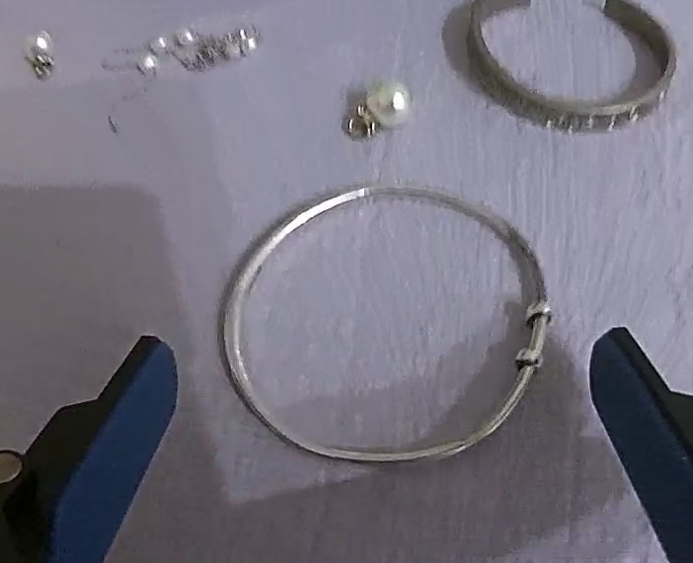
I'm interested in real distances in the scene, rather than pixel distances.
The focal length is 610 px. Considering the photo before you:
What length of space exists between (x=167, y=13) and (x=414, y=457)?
17.3 centimetres

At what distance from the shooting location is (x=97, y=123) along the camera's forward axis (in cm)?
17.4

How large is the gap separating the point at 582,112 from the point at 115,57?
0.153 metres

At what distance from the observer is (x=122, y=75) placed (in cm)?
18.4

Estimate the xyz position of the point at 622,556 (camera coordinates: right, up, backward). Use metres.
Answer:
(0.053, -0.058, -0.105)

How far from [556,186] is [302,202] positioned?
0.065 meters

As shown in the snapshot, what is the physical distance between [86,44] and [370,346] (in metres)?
0.153

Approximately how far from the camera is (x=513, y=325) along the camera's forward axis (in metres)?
0.133

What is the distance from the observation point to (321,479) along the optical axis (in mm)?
120

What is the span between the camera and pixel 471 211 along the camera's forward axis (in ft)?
0.484

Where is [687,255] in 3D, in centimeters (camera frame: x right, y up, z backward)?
(8.5, 0.4, -13.6)

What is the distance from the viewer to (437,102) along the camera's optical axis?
0.167 meters

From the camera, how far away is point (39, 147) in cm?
17.2

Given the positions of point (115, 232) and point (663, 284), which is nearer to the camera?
point (663, 284)

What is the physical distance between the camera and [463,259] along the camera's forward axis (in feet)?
0.465

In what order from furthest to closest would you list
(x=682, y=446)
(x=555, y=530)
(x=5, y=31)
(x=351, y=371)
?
(x=5, y=31), (x=351, y=371), (x=555, y=530), (x=682, y=446)

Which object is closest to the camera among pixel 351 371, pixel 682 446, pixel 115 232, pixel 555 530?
pixel 682 446

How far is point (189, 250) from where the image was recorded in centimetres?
15.0

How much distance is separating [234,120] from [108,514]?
11.8 cm

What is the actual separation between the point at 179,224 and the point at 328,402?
0.061 metres

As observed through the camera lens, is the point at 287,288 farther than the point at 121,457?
Yes

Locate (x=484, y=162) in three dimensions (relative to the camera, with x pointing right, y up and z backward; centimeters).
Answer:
(3.6, 3.1, -15.5)

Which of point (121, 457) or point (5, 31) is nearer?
point (121, 457)
